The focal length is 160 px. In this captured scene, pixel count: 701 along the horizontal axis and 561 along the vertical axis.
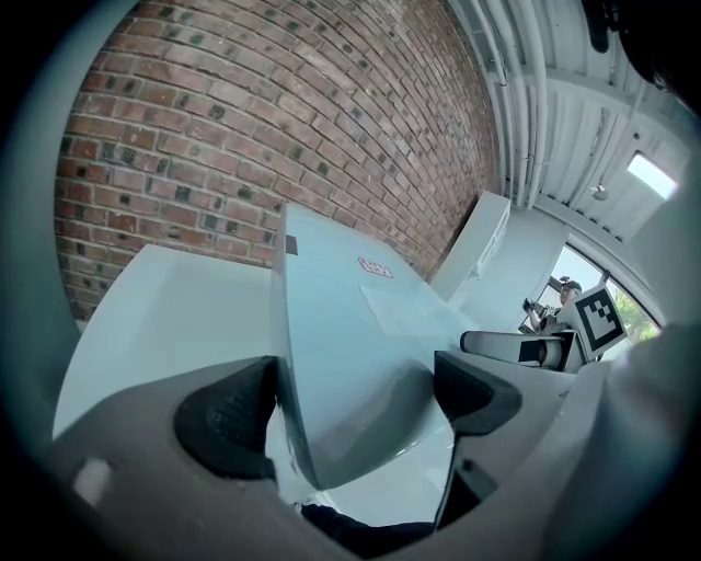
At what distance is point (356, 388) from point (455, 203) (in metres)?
1.428

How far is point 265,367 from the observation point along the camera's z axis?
0.215ft

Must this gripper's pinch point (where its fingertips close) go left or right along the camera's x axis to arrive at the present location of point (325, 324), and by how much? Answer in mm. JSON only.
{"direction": "left", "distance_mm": 21}

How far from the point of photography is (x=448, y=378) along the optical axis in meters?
0.067

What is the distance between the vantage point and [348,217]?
2.171 feet

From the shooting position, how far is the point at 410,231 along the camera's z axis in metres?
0.948

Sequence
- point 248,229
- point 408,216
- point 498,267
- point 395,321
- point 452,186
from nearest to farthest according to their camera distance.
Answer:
1. point 395,321
2. point 248,229
3. point 408,216
4. point 452,186
5. point 498,267

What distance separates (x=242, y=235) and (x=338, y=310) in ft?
1.720

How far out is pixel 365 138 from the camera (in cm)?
50.1

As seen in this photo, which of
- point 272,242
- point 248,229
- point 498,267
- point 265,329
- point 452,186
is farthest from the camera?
point 498,267

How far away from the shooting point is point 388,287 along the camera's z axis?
136mm

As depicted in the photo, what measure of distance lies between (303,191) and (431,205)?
31.26 inches

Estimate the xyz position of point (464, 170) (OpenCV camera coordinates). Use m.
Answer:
(0.825, -0.772, 0.933)

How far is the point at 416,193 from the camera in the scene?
2.628 feet

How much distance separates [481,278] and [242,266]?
2.558 metres

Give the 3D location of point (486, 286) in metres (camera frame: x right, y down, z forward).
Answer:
(1.845, 0.130, 1.875)

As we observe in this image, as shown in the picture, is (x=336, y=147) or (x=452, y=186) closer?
(x=336, y=147)

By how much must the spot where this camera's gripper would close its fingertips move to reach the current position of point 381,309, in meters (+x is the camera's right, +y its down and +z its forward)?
(0.014, -0.031, 0.003)

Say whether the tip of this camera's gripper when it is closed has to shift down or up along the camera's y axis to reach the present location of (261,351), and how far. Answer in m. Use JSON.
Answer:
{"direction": "down", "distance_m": 0.097}

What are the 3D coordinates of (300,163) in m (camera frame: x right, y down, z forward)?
(-0.156, -0.354, 0.447)

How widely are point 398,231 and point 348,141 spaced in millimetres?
533

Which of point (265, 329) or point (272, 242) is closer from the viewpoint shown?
point (265, 329)

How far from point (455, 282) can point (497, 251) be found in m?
1.274

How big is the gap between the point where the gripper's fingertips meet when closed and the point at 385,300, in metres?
0.041

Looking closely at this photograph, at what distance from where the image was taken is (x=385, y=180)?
651mm

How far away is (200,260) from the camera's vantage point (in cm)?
39.7

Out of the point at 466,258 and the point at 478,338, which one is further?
the point at 466,258
